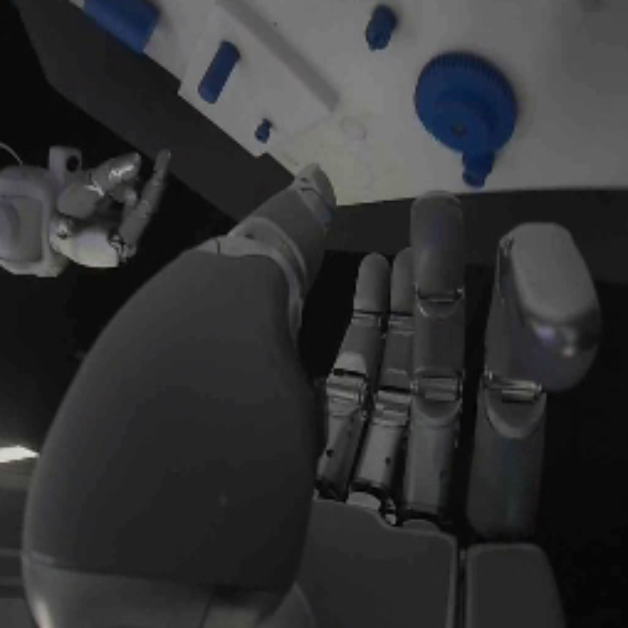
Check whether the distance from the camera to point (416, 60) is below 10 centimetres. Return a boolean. False
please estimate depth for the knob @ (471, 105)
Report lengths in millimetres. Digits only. 153
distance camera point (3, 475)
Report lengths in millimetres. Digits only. 1962
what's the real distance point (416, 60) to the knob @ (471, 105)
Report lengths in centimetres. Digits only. 3.8
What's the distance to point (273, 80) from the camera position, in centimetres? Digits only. 21.6
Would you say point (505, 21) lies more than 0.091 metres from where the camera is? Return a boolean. True
